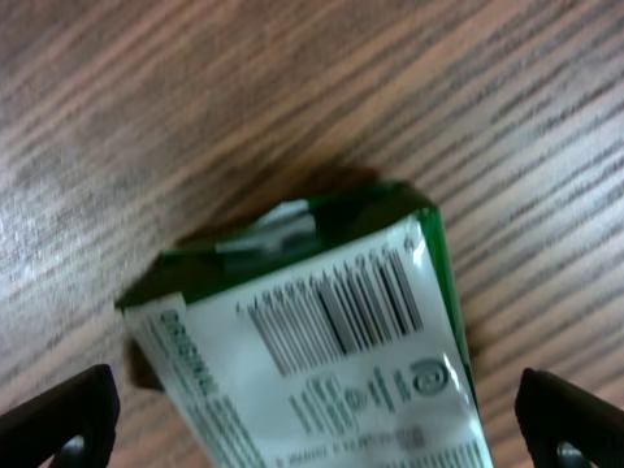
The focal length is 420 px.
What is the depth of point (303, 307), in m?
0.07
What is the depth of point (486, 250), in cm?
9.5
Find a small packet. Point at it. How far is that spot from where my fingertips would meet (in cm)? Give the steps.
Where the fingertips would meet: at (326, 387), depth: about 9.5 cm
Small packet: at (293, 316), depth: about 6.8 cm
Forward = object depth - fingertip depth = 6.8 - 9.5 = -2.7 cm
Right of the fingertips: about -0.5 cm
Down from the fingertips: about -2.1 cm
Total distance = sqrt(forward^2 + right^2 + down^2) = sqrt((-2.7)^2 + (-0.5)^2 + (-2.1)^2) = 3.5 cm
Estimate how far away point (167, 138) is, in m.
0.08
